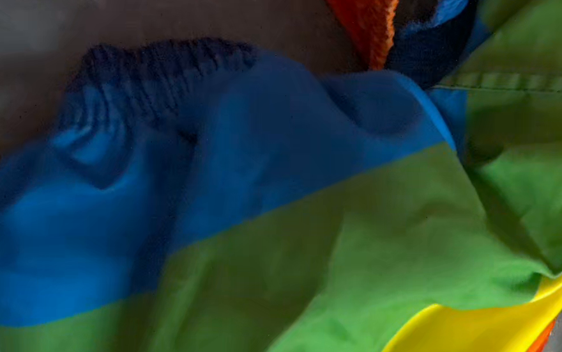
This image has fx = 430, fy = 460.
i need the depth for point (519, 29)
6.0 in.
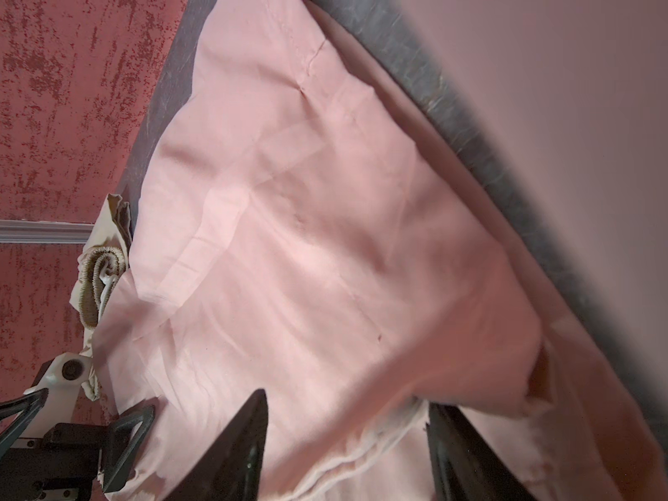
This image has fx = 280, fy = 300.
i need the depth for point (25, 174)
20.5 in.
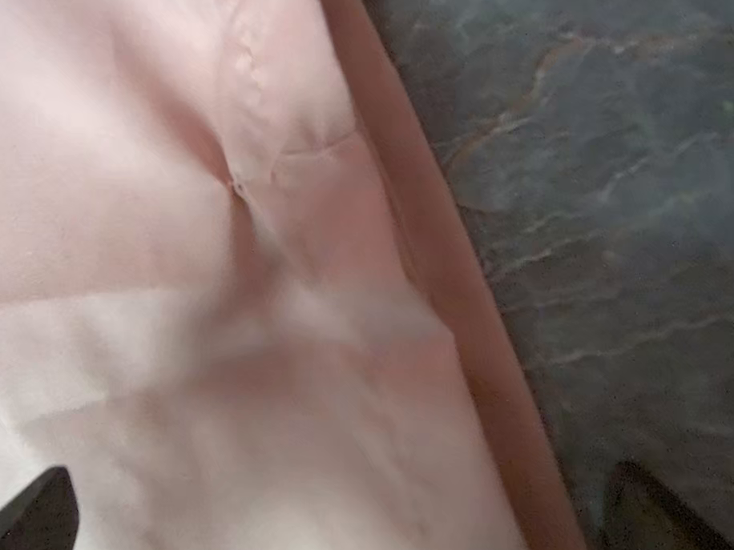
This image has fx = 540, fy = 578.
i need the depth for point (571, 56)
4.1 in.
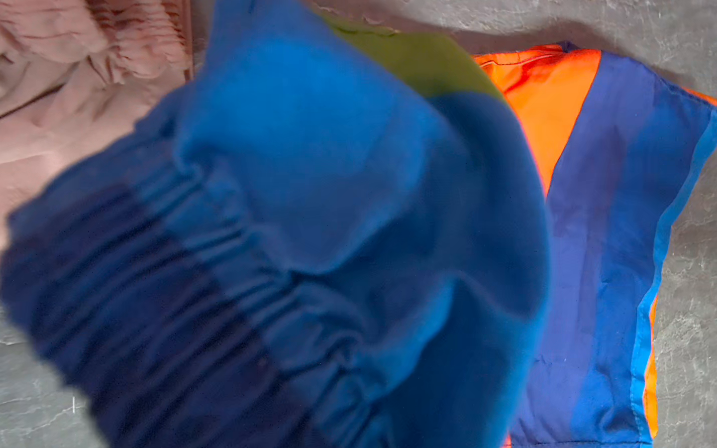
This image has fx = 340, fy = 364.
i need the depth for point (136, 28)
7.3 in.
